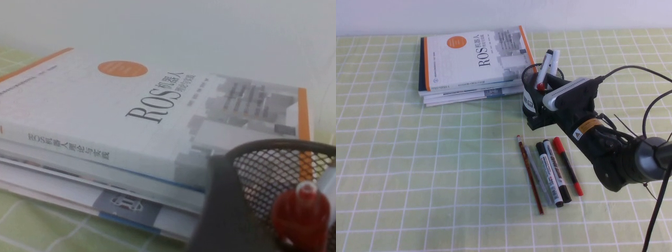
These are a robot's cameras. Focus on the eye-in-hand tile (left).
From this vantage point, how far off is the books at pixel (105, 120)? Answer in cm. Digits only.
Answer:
29.1
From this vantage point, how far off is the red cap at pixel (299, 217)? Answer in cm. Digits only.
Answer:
11.0
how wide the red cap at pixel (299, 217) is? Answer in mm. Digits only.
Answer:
16
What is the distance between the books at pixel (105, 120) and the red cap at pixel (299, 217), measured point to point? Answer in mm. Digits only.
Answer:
196
